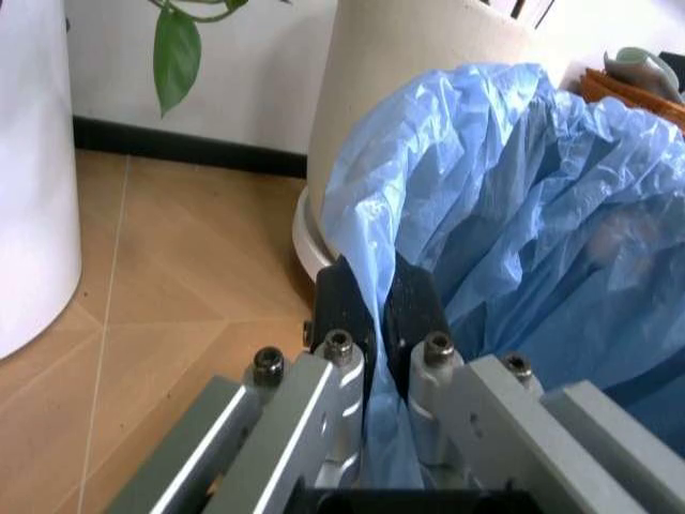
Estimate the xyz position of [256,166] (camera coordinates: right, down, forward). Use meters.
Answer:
(-0.240, -0.198, 1.000)

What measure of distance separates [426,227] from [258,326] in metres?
0.566

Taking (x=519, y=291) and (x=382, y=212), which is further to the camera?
(x=519, y=291)

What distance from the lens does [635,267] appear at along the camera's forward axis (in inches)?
6.99

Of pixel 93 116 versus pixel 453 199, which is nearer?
pixel 453 199

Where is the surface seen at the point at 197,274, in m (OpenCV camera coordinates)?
(-0.292, 0.025, 0.712)

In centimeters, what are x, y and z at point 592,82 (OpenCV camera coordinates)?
(88.8, -46.3, 121.8)

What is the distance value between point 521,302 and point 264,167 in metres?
0.896

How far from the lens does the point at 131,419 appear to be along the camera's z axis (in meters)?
0.504

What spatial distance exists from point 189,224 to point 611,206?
78.5 centimetres

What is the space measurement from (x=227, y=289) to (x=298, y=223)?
18.1cm

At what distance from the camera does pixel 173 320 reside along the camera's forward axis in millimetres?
627

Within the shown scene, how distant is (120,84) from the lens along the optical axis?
2.649ft

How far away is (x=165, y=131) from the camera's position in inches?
34.88

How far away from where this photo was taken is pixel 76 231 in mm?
567

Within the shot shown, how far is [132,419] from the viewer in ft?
1.655

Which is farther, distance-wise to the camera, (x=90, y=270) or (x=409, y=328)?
(x=90, y=270)

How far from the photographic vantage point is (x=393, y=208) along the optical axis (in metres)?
0.110

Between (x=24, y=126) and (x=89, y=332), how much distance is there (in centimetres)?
26.0

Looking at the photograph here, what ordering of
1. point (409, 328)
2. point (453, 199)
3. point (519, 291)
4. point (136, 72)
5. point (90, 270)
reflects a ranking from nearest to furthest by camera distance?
point (409, 328)
point (453, 199)
point (519, 291)
point (90, 270)
point (136, 72)

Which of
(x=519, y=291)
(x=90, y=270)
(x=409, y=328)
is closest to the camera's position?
(x=409, y=328)

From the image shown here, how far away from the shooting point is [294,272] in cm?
80.9

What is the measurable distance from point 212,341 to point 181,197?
1.131 ft
